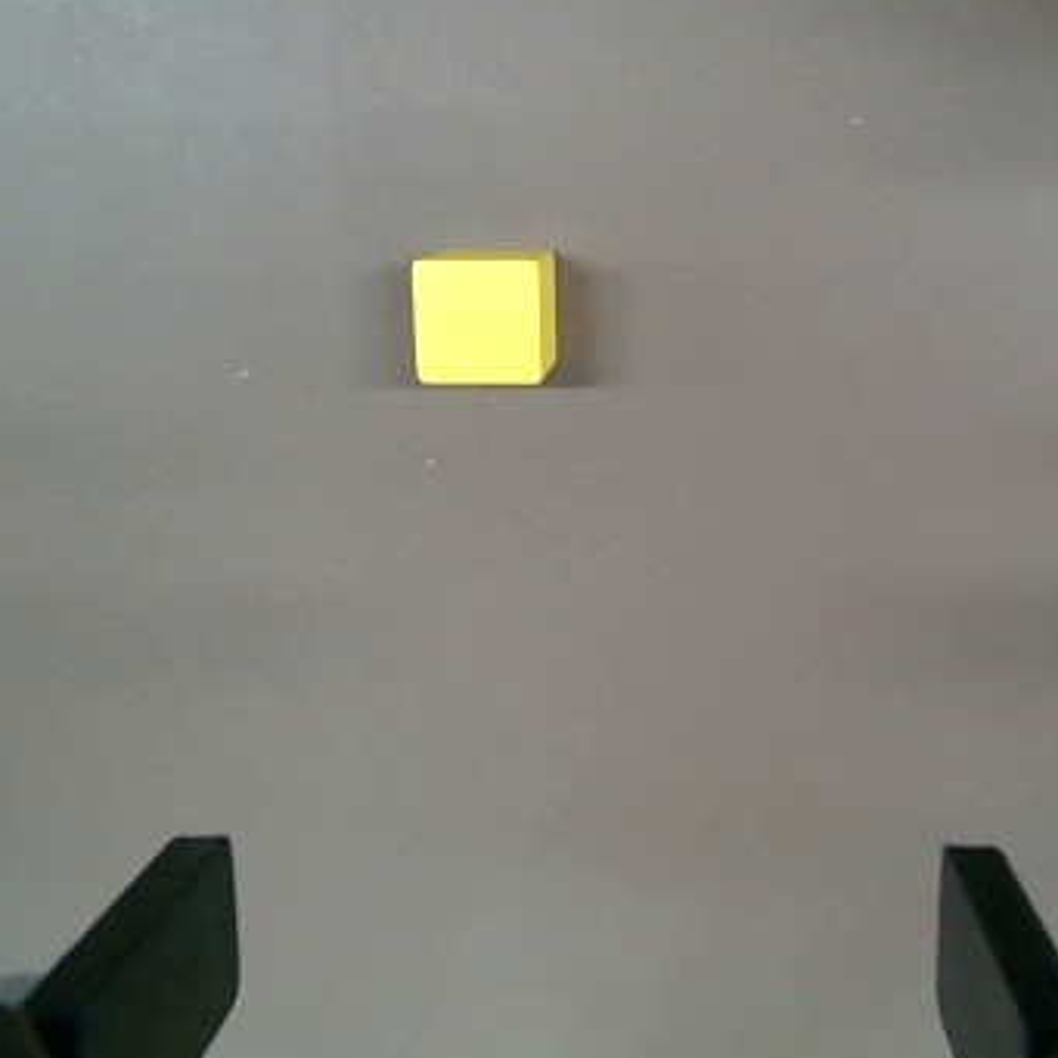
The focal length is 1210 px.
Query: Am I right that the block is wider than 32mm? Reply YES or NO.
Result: YES
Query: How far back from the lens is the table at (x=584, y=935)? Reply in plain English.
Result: From where the picture was taken, the table is about 588mm away.
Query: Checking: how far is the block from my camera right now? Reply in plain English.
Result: Measured from the camera, the block is 470mm away.
